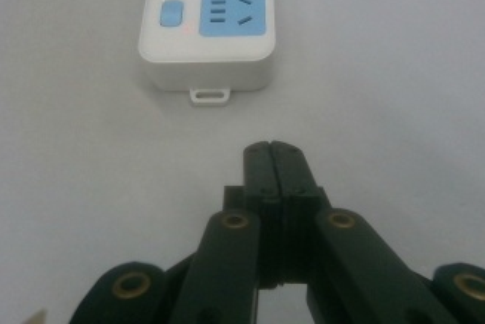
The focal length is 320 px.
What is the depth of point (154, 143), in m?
0.173
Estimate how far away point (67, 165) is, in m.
0.169
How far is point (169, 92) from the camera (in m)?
0.185
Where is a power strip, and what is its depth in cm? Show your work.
Location: (208, 23)
Endpoints: (140, 36), (275, 36)
Apparent size = 275 - 140 = 135 px
Physical size ≈ 7.0 cm
Distance from the camera = focal length × physical size / apparent size = 320 × 7.0 / 135 = 16.6 cm
